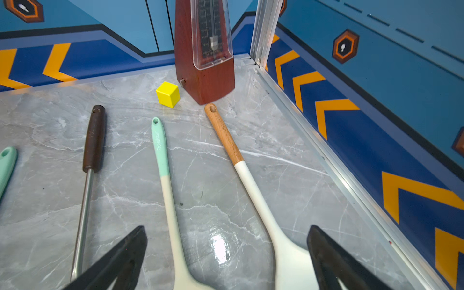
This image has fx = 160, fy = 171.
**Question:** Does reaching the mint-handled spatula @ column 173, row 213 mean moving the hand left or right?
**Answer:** left

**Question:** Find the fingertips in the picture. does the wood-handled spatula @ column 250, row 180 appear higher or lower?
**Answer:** higher

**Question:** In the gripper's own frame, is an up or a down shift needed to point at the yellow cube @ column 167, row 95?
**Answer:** up

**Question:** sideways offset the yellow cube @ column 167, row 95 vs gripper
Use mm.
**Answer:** 107 left

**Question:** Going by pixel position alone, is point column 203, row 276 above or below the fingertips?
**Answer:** below

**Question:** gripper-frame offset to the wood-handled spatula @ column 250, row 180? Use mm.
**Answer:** 31 right, 57 down, 116 forward

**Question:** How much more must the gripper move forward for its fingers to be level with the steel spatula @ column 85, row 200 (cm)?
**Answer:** 8.2

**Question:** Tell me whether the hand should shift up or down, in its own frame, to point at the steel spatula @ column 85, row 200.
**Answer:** down

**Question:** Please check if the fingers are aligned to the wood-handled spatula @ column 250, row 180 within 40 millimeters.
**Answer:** nope

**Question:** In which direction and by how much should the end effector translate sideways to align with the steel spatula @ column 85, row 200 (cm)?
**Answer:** 17.2 left

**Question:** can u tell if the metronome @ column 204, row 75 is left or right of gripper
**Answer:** left

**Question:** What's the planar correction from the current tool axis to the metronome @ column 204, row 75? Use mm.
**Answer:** 41 left, 57 up

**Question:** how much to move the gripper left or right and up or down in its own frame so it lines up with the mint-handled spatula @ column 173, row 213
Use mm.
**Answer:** 67 left, 74 down

